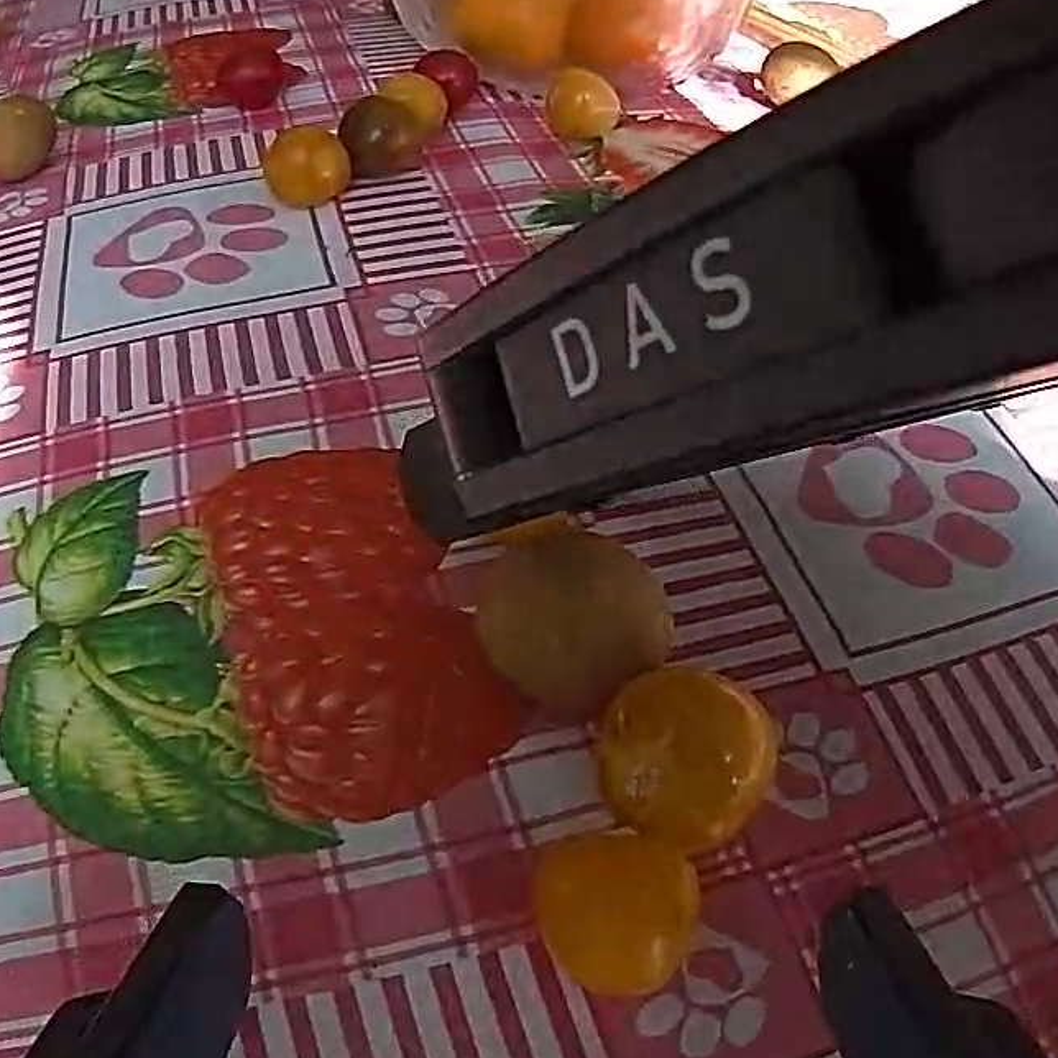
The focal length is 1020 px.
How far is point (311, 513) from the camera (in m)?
0.173
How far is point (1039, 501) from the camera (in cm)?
18.7
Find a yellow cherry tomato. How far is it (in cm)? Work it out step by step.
Pixel: (615, 894)
Edge pixels: (616, 832), (616, 996)
Apparent size = 996 − 832 = 164 px
Actual size ≈ 2.0 cm
Distance = focal length × actual size ÷ apparent size = 1020 × 2.0 ÷ 164 = 12.4 cm
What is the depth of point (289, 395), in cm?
19.1
